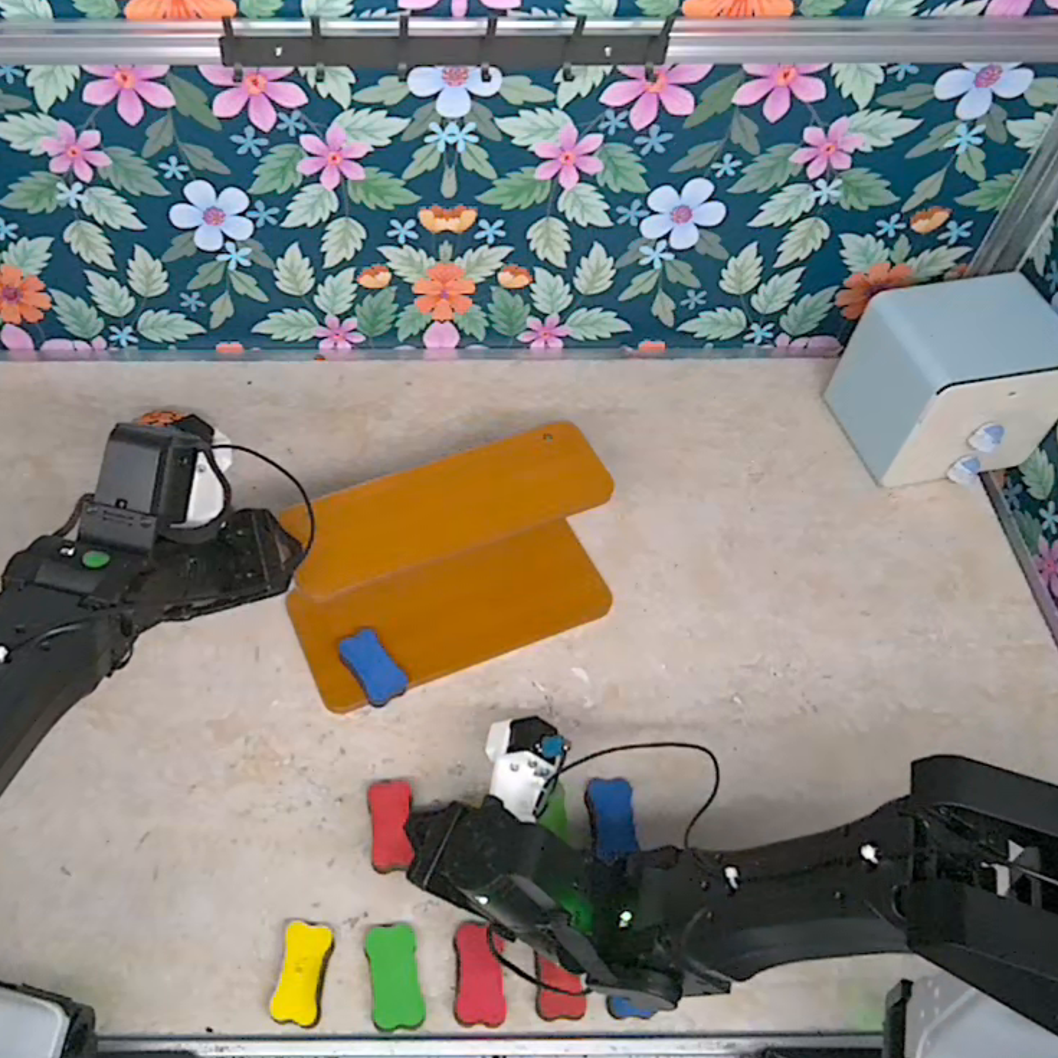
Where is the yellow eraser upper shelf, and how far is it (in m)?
(305, 949), 0.812 m
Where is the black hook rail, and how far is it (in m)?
(317, 49), 0.936 m
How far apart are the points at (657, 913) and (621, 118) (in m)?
0.74
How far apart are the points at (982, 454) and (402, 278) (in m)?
0.63
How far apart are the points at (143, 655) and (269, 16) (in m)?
0.60
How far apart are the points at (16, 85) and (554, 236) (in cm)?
56.7
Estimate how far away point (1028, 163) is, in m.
1.07
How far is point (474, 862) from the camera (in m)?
0.66
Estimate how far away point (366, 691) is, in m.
0.94
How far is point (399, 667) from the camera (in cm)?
95.5
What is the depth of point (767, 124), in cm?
104.4
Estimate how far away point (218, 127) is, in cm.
104.7
